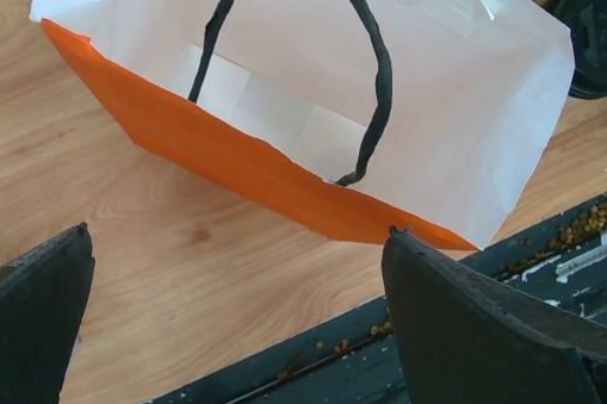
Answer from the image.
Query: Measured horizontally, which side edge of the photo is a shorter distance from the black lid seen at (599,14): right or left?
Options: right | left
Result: right
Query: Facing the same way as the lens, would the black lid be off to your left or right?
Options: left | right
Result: right
